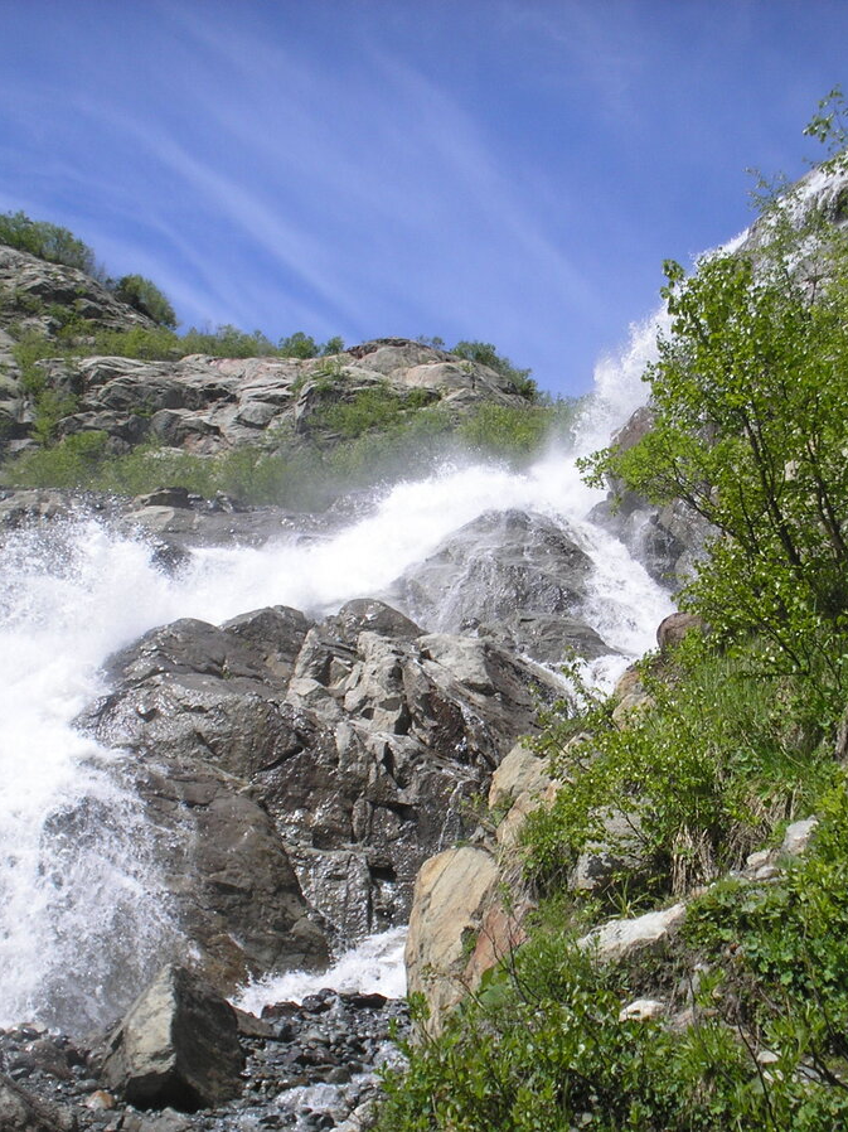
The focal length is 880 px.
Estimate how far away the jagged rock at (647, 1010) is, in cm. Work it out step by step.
Edges: (619, 1013), (668, 1007)
Physical size: about 30.2 cm
Apparent size = sqrt((668 - 619)^2 + (1013 - 1007)^2) = 49 px
Distance from the camera = focal length * physical size / apparent size = 880 * 30.2 / 49 = 542.4 cm
